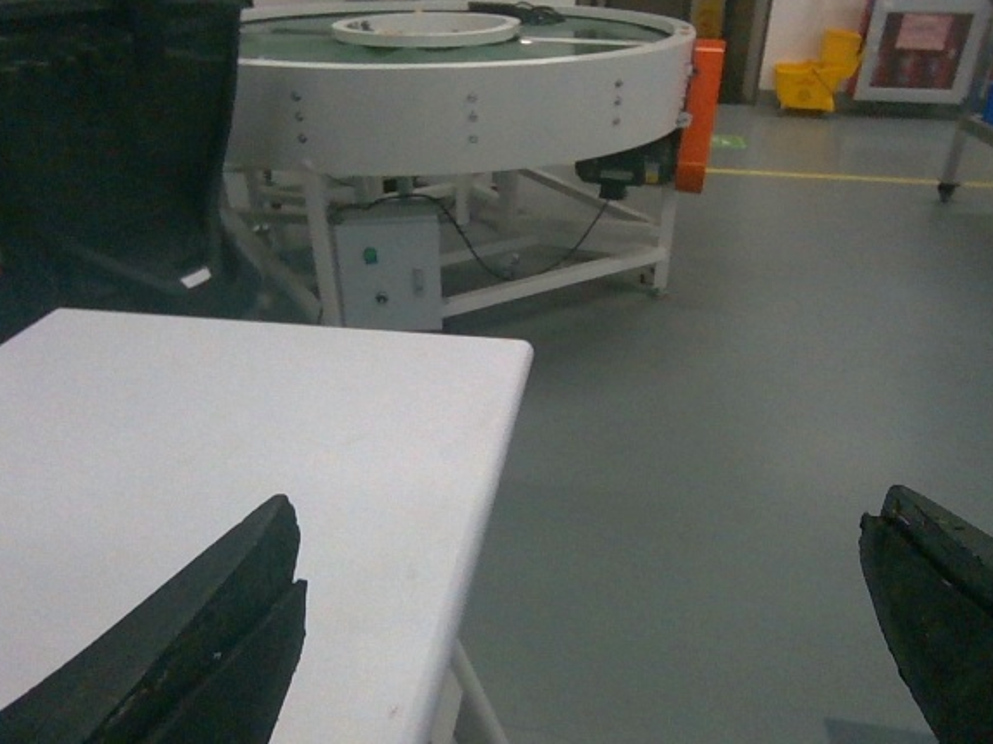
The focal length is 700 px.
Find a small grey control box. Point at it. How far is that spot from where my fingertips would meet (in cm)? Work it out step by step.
Where the fingertips would meet: pixel (591, 505), depth ≈ 10.0 cm
Small grey control box: pixel (387, 242), depth ≈ 172.7 cm
Forward = object depth − fingertip depth = 172.7 − 10.0 = 162.7 cm
Right of the fingertips ≈ -36.2 cm
Down from the fingertips ≈ -28.3 cm
Distance = √(forward² + right² + down²) = √(162.7² + (-36.2)² + (-28.3)²) = 169.1 cm
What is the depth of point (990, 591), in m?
0.08
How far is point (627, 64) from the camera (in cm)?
169.2
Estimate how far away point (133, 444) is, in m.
0.53
